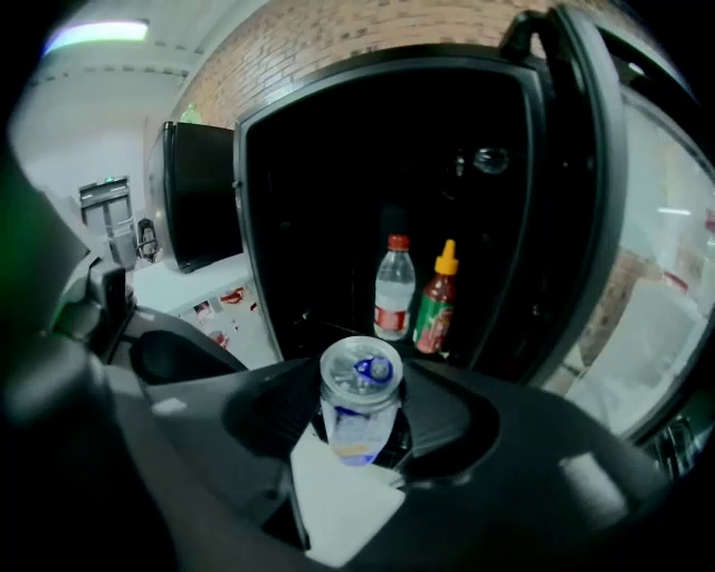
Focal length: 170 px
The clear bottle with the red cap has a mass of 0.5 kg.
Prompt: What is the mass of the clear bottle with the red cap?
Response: The clear bottle with the red cap has a mass of 0.5 kg.

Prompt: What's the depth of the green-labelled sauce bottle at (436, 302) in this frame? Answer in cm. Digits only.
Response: 22.5

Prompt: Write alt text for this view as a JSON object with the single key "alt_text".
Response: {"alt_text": "A gripper holding a can in front of an open black cabinet with two bottles inside"}

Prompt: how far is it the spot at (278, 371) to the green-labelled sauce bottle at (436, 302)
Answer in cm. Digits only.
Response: 21.5

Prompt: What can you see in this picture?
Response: A black gripper is holding a can with a blue tab in front of an open dark cabinet containing a clear red-capped bottle and a red sauce bottle with a yellow cap, in a room with a brick wall.

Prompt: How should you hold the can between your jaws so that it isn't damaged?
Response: Gently and upright, without crushing it.

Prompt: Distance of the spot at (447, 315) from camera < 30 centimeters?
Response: yes

